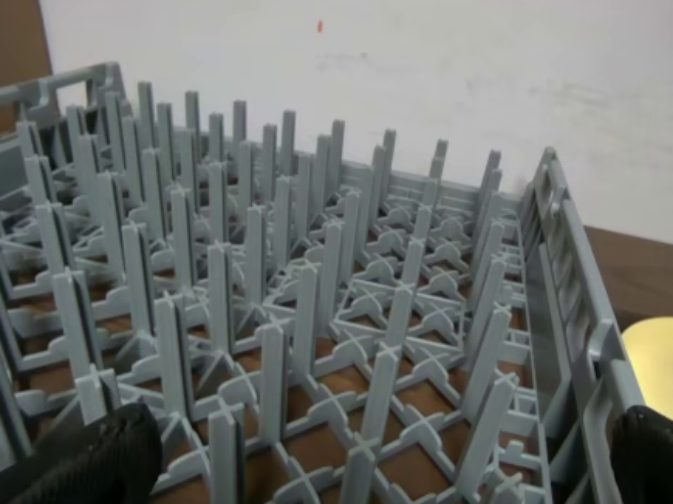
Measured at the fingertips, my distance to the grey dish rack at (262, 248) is 26.8 cm.
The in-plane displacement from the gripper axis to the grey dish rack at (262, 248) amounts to 8.2 cm to the left and 7.5 cm down.
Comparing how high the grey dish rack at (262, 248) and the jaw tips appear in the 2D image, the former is higher.
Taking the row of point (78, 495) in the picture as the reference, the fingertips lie above it.
